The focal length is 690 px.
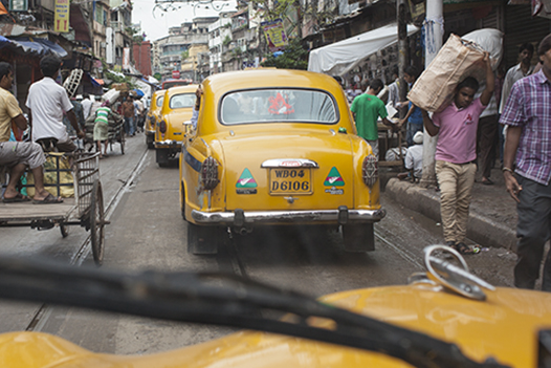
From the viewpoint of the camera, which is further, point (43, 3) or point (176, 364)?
point (43, 3)

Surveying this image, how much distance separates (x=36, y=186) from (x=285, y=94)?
2.96 metres

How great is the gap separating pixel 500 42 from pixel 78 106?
11860 mm

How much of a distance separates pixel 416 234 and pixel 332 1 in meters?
23.9

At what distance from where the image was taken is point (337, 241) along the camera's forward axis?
8172 mm

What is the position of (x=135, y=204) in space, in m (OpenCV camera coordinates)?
(-2.26, 0.34, 11.02)

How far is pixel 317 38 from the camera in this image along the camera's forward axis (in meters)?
31.7

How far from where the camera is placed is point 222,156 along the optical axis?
6651 millimetres

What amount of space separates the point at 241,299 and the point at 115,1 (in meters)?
80.6

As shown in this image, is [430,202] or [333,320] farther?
[430,202]

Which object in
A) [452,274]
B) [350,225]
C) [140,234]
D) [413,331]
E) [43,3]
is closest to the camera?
[413,331]

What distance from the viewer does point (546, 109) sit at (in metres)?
5.04

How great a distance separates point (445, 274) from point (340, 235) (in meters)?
6.65

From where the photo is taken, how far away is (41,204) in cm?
692

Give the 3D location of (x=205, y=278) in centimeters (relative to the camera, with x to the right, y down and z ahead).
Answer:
(-12, 17, 123)

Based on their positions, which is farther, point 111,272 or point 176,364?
point 176,364

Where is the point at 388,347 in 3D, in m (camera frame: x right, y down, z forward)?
(0.18, 0.27, 1.15)

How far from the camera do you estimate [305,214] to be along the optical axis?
260 inches

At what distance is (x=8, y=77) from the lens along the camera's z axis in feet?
24.2

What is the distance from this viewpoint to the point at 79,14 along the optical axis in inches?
1635

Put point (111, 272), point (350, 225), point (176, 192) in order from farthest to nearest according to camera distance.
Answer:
point (176, 192), point (350, 225), point (111, 272)

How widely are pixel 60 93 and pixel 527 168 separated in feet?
16.4

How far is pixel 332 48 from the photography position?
1680cm
